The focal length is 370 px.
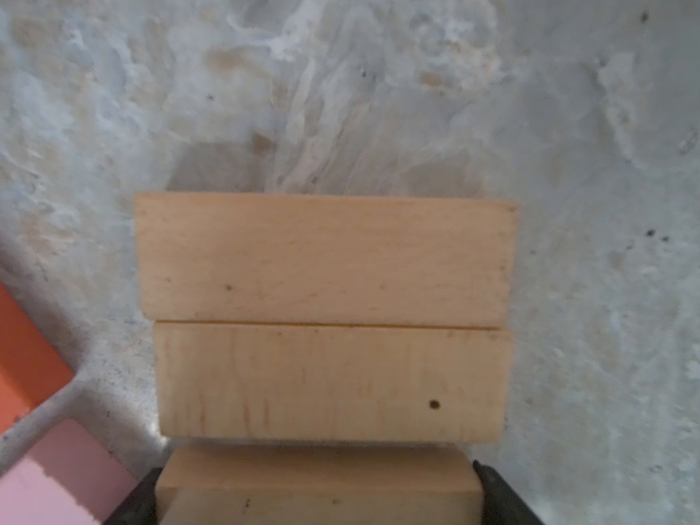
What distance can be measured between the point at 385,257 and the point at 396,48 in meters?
0.04

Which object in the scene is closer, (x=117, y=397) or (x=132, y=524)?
(x=132, y=524)

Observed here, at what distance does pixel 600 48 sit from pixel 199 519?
0.426 feet

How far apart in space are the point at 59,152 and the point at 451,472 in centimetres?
11.2

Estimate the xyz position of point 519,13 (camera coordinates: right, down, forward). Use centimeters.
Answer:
(3.5, -4.9, 8.4)

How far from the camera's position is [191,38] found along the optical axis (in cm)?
7.9

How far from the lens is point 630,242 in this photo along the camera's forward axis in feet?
0.31

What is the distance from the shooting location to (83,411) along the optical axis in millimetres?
90

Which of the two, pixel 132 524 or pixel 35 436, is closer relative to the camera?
pixel 132 524

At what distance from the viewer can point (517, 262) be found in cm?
9.3

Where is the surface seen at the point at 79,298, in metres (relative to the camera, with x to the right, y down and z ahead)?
(-0.066, 0.008, 0.085)

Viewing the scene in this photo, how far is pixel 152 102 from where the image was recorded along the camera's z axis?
80mm

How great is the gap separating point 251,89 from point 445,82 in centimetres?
4.3

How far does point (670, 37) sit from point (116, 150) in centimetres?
12.3

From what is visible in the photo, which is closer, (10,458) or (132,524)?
(132,524)

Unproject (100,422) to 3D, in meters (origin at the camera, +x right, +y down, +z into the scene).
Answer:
(-0.065, 0.039, 0.090)

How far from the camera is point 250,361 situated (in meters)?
0.08

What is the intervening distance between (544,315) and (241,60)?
3.55 inches

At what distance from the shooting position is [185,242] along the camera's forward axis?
7.2 cm

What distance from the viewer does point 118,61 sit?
78mm

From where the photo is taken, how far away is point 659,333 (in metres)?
0.10
